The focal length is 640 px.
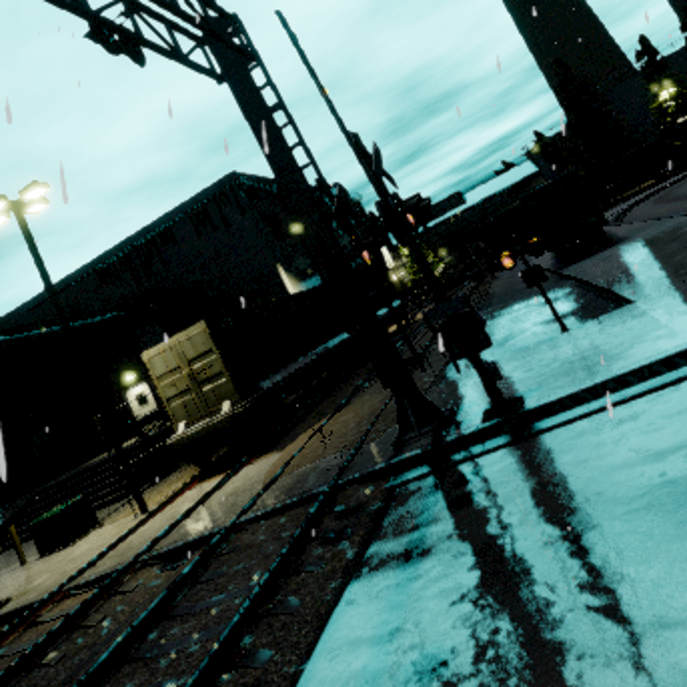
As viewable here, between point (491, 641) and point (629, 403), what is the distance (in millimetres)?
4999

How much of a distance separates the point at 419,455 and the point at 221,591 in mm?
3686

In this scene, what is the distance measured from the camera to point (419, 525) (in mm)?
8851

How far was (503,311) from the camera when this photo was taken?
26713 mm

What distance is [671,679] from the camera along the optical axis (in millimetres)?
4590

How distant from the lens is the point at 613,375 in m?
10.2

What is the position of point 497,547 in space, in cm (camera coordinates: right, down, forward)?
(146, 196, 729)

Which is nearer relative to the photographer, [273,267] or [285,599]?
[285,599]

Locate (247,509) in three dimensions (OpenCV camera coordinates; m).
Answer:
(-1.92, 3.01, 12.67)

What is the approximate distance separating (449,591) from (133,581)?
751cm

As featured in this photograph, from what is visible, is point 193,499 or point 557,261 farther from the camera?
point 557,261

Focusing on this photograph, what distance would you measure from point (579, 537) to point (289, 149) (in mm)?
8225

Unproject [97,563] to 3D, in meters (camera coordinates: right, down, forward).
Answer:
(-5.56, 4.77, 14.58)

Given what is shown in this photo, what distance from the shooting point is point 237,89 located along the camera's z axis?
39.0 feet

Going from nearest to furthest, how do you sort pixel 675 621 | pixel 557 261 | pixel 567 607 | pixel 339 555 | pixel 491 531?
pixel 675 621 < pixel 567 607 < pixel 491 531 < pixel 339 555 < pixel 557 261

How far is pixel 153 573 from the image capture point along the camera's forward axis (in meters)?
12.3

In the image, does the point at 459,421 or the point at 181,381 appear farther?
the point at 181,381

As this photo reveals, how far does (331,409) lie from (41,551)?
972 cm

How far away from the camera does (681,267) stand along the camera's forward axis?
16.2 metres

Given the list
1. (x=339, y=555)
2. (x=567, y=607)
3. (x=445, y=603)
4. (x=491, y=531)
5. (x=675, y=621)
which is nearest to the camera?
(x=675, y=621)

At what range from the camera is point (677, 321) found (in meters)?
11.6

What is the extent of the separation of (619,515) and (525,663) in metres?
2.06

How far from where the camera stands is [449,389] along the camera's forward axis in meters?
15.1
